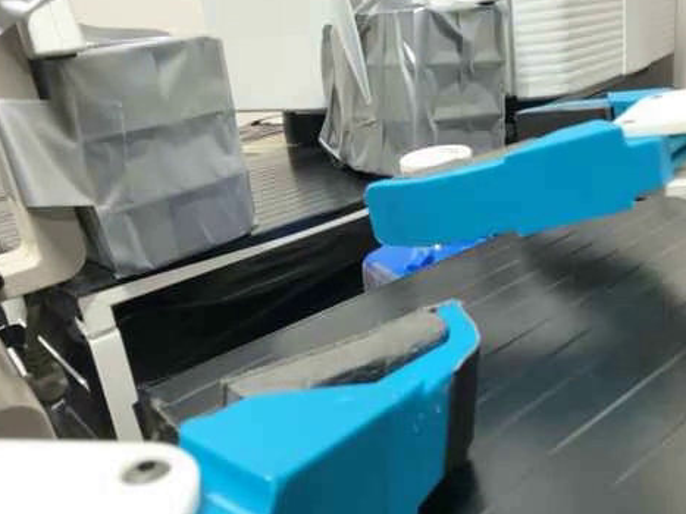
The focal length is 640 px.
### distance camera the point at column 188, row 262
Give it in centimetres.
Maybe 35.8 cm.

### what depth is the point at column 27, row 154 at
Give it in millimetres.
Close to 311 mm.

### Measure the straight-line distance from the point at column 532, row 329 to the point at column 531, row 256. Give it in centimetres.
They're about 7.3 cm apart.

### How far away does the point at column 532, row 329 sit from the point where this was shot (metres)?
Looks like 0.226 m.

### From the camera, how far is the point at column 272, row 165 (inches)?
23.2 in or so.

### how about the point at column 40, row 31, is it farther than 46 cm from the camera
no

